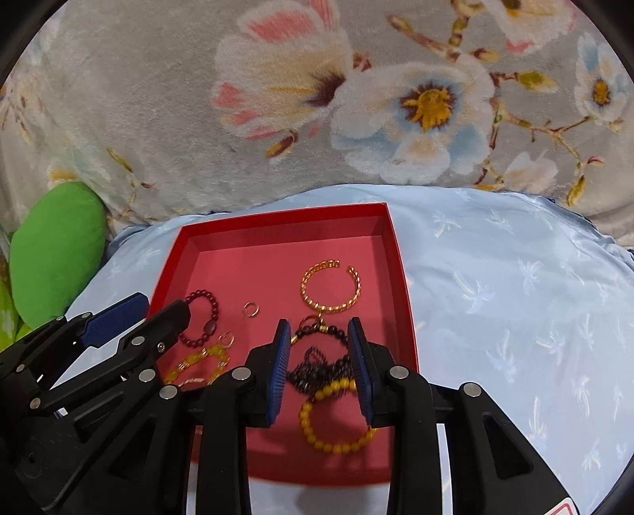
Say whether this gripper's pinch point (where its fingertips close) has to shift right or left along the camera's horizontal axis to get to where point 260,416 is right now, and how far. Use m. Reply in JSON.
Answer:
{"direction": "left", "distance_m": 0.019}

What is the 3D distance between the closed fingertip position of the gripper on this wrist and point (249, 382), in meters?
0.061

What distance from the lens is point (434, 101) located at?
216mm

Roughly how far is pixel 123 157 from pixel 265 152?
0.845 feet

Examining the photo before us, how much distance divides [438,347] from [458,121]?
0.877 ft

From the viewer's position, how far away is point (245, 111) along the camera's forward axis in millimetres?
250

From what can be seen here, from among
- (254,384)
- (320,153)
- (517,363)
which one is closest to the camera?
(254,384)

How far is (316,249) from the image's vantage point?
27.5 cm

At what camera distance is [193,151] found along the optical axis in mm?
297

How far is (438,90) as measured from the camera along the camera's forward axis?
0.662 feet

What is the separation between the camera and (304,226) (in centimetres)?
26.4

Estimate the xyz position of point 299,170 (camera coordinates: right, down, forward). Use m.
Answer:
(-0.027, -0.138, 0.337)

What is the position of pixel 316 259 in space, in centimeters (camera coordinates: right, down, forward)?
(-0.2, -0.7, 26.6)

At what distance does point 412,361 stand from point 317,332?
0.093 meters

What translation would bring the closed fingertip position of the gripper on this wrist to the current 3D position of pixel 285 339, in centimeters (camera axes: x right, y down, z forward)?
(-1.6, -0.4, -2.4)

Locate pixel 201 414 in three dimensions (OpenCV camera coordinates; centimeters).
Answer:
(-3.8, 4.8, 6.2)

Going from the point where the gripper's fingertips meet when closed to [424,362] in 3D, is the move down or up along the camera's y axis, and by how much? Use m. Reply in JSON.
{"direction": "down", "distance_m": 0.048}

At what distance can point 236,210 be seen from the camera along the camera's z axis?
41.1cm

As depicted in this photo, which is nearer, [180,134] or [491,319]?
[491,319]

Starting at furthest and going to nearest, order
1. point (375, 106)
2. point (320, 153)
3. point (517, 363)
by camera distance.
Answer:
point (320, 153), point (375, 106), point (517, 363)

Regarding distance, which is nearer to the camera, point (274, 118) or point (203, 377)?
point (203, 377)

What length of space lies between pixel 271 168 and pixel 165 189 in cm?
20.2

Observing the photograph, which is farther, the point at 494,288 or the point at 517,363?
the point at 494,288

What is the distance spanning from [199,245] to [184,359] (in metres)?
0.146

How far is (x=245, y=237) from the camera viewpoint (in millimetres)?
280

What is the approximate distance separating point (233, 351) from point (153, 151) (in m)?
0.321

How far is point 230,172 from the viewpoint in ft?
1.113
